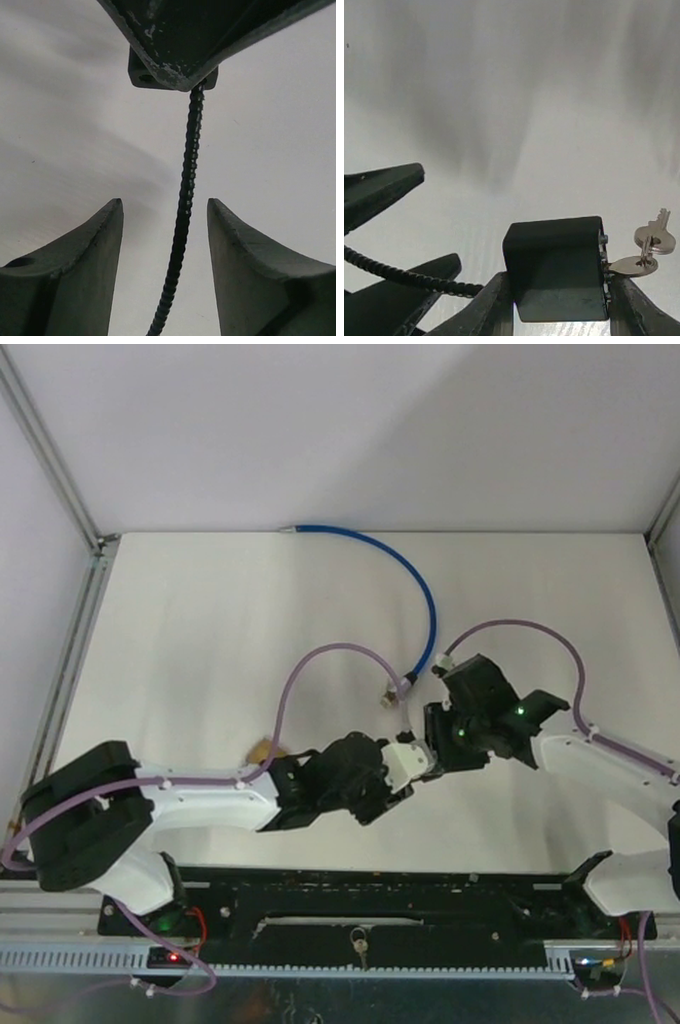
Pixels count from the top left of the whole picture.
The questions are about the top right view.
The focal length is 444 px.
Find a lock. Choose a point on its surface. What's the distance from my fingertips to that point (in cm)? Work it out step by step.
Where the fingertips would meet: pixel (562, 280), depth ≈ 14.9 cm
Lock: pixel (555, 258), depth ≈ 14.1 cm
Forward = object depth - fingertip depth = 14.1 - 14.9 = -0.8 cm
Right of the fingertips ≈ -0.2 cm
Down from the fingertips ≈ -0.8 cm
Distance = √(forward² + right² + down²) = √((-0.8)² + (-0.2)² + (-0.8)²) = 1.1 cm
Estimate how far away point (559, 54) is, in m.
0.180
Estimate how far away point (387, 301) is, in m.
0.191
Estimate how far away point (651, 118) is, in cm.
17.8
